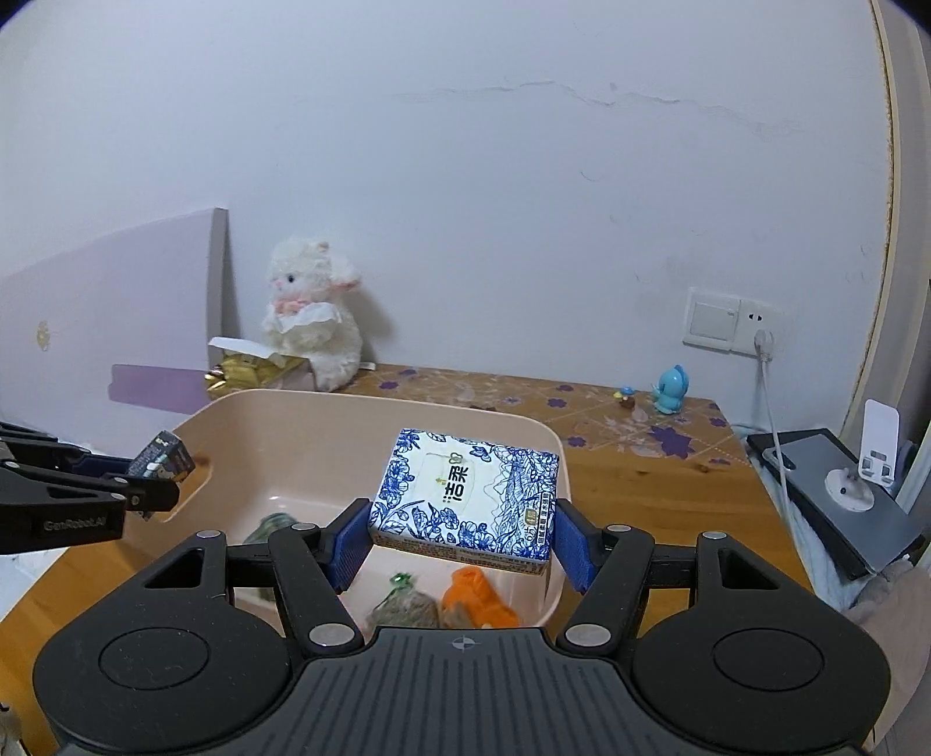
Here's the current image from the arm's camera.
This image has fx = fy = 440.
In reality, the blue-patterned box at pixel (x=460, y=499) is 5.5 cm wide.
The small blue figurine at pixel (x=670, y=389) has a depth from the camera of 57.6 cm.
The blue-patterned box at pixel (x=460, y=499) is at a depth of 13.3 cm.
